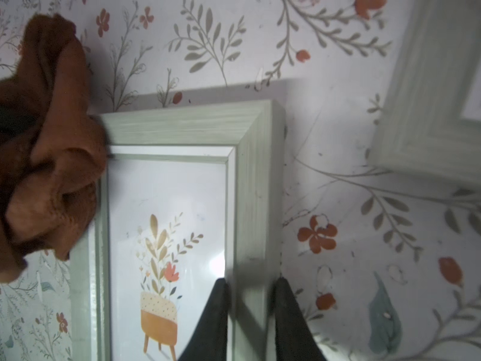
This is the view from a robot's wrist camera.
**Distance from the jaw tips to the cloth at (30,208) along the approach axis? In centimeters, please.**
Approx. 2.3cm

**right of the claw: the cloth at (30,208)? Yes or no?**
No

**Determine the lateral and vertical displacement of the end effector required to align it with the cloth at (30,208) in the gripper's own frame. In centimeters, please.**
Left 11.5cm, up 2.8cm

